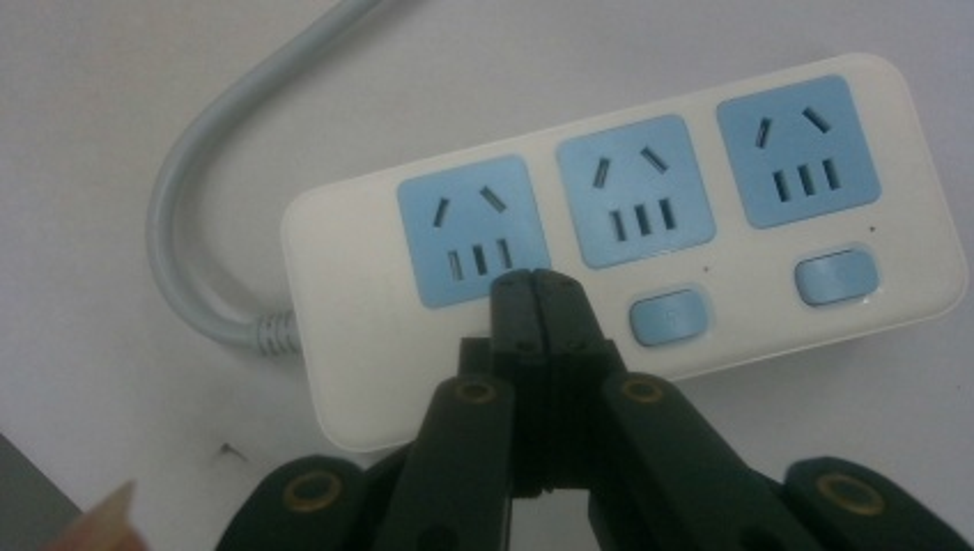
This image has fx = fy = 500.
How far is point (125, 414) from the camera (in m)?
0.158
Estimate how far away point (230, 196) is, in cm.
16.2
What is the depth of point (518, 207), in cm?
12.7
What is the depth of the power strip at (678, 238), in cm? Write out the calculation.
Actual size ≈ 16.2 cm
Edges: (302, 331), (935, 175)
Apparent size = √((935 - 302)² + (331 - 175)²) = 652 px
Distance = focal length · actual size / apparent size = 500 · 16.2 / 652 = 12.4 cm
